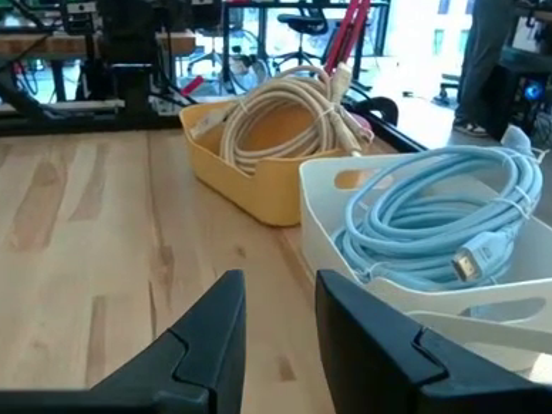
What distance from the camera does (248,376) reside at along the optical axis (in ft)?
0.954

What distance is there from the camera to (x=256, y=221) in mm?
473

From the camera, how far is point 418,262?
293 millimetres

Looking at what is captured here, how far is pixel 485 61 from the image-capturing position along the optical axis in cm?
330.7

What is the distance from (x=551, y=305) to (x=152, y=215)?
0.351 meters

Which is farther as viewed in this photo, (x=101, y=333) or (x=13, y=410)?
(x=101, y=333)

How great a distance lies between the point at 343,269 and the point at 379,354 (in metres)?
0.240

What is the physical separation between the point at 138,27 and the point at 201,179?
18.4cm

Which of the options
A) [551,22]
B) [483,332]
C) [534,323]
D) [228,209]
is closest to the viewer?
[483,332]

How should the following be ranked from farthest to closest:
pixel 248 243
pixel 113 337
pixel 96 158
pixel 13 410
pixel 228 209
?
pixel 96 158
pixel 228 209
pixel 248 243
pixel 113 337
pixel 13 410

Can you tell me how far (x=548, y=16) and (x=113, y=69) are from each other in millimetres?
3333

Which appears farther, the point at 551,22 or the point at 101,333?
the point at 551,22

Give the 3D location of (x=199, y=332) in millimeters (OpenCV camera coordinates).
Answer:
(-12, 20, 74)

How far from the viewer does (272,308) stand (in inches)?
13.89

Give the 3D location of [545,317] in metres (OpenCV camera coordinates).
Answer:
(0.157, 0.065, 0.277)

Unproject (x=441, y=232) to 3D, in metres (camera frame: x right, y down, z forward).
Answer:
(0.104, 0.016, 0.299)

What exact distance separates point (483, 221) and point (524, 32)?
3892mm

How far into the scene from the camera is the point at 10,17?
174.1cm

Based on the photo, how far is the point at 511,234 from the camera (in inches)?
11.02

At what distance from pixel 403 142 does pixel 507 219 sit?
0.406 metres

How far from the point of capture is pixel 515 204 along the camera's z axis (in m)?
0.290

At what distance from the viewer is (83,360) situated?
0.291m

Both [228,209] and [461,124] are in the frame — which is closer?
[228,209]
